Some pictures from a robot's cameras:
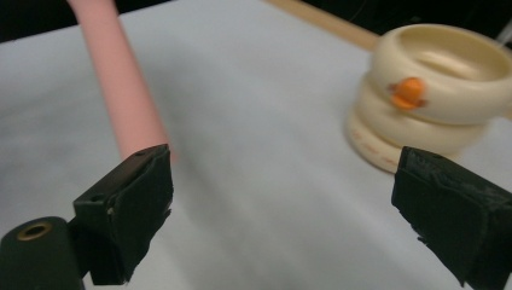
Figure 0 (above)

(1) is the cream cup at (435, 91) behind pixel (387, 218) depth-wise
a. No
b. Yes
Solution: a
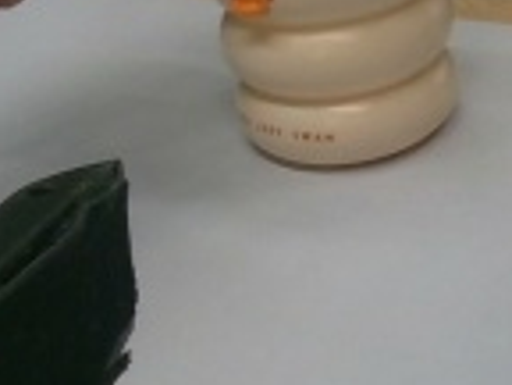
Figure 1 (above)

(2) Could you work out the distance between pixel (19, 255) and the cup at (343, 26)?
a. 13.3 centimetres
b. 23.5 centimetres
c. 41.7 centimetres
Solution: b
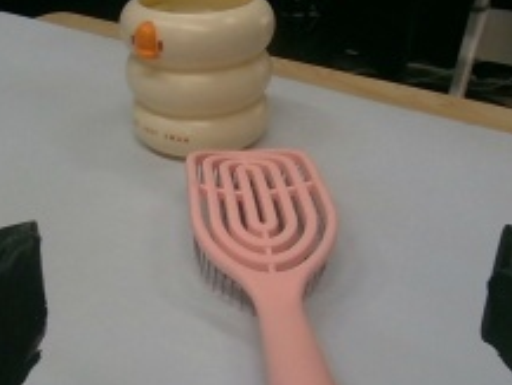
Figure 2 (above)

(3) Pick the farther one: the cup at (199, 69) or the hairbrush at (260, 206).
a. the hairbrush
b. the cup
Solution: b
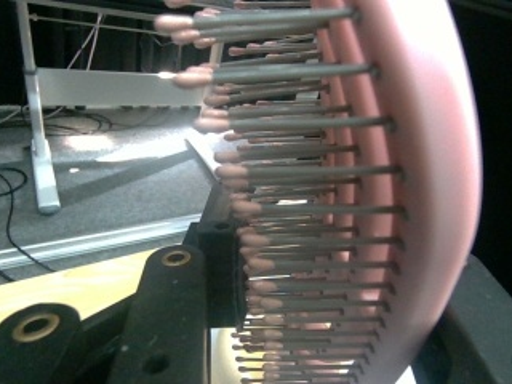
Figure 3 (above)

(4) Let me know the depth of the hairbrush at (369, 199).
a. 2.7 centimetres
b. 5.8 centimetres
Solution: b
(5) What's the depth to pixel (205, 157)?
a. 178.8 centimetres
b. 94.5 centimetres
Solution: a
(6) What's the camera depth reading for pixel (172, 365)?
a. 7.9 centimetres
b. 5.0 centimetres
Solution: b
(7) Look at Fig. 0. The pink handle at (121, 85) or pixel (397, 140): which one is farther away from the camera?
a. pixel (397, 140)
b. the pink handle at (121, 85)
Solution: a
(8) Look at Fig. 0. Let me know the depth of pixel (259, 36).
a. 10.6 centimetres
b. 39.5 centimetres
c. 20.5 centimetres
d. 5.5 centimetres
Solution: b
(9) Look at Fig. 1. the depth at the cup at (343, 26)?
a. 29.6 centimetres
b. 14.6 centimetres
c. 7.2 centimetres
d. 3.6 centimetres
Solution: a
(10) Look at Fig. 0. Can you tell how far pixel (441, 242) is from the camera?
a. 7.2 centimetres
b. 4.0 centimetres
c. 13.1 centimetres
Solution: a
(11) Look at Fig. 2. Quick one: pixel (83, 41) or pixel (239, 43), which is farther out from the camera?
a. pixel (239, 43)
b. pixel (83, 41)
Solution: b
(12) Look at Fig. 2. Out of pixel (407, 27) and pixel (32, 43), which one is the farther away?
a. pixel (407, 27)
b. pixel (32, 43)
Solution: a
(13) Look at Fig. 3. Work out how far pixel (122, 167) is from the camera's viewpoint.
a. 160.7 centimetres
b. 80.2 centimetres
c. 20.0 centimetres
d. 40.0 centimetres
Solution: a
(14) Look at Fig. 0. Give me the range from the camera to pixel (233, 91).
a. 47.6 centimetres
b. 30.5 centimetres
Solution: b
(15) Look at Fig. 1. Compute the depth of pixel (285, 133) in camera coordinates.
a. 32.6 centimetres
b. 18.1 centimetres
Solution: a
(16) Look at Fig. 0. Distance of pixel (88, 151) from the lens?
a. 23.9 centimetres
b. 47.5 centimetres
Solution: a
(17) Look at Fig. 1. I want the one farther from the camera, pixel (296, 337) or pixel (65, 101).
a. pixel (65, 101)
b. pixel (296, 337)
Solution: a
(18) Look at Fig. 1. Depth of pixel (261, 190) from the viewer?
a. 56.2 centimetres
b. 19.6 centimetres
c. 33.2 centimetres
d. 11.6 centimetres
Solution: c
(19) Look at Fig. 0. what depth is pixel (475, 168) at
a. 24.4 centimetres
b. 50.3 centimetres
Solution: a
